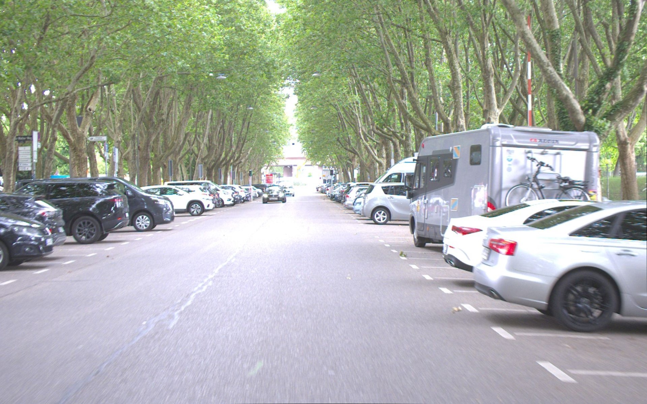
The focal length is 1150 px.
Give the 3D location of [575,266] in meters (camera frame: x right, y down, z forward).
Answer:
(2.71, 0.73, 12.31)

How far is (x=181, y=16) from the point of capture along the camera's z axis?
4963 centimetres

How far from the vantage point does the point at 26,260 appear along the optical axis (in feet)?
74.0

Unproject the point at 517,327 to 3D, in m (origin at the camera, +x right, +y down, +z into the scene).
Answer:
(2.16, 1.42, 12.74)

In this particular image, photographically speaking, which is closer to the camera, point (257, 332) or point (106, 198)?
point (257, 332)

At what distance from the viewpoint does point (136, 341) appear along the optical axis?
37.1 feet

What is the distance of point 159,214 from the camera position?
40.0 m

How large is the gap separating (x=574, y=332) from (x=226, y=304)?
15.4 feet

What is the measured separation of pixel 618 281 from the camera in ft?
41.0

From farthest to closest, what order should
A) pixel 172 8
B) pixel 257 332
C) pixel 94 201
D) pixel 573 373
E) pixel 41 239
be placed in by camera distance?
pixel 172 8
pixel 94 201
pixel 41 239
pixel 257 332
pixel 573 373

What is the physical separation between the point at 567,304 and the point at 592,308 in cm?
28

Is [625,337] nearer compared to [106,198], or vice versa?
[625,337]

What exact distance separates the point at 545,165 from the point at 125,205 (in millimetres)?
13692

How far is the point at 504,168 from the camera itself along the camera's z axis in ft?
75.2

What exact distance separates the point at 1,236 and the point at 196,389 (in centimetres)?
1483

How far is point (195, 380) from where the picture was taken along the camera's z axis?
29.4 ft

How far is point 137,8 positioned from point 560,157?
986 inches

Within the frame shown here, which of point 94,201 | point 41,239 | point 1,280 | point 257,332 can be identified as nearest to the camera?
point 257,332

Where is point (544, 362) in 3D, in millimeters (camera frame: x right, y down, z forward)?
(1972, 1442, 10208)

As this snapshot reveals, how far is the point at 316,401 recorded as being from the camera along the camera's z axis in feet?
27.0

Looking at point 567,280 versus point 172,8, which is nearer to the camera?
point 567,280

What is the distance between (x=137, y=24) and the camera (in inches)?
1900

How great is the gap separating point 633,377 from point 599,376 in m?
0.29
